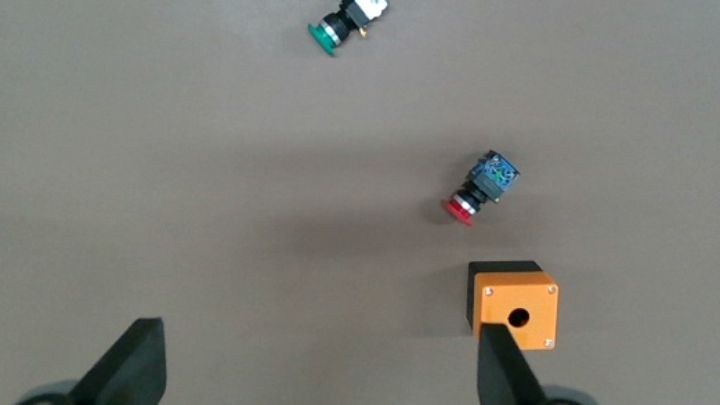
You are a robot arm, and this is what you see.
required lateral move for the orange box located at (x=516, y=295)	Right
end effector advance needed to reach the orange box located at (x=516, y=295)	0.354 m
